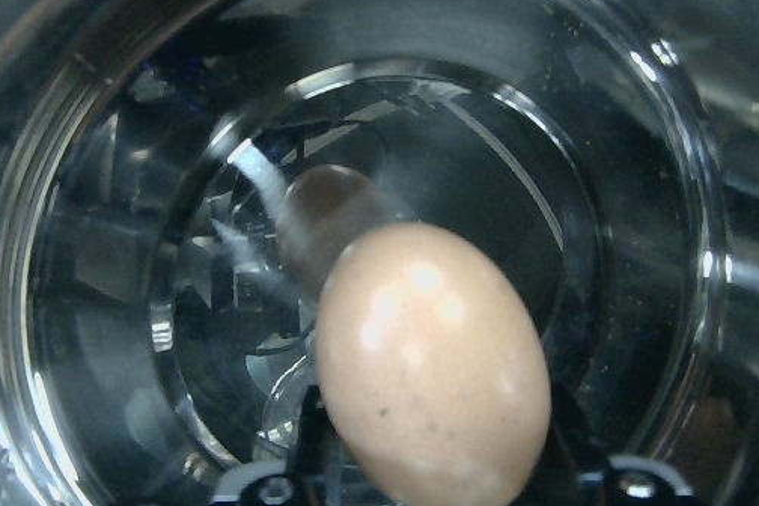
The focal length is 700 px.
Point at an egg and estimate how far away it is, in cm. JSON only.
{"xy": [429, 360], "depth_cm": 13.2}
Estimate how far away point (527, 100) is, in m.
0.214
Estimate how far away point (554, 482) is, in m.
0.139
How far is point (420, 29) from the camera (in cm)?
20.5
